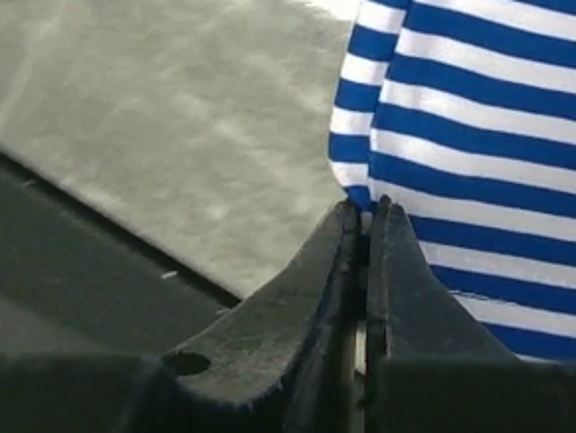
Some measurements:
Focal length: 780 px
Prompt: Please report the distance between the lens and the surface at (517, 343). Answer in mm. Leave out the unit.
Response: 173

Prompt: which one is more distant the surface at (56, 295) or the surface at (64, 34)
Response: surface at (56, 295)

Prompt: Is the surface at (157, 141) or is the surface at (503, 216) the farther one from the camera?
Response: surface at (157, 141)

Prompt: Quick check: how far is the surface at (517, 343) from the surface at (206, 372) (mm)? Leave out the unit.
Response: 115

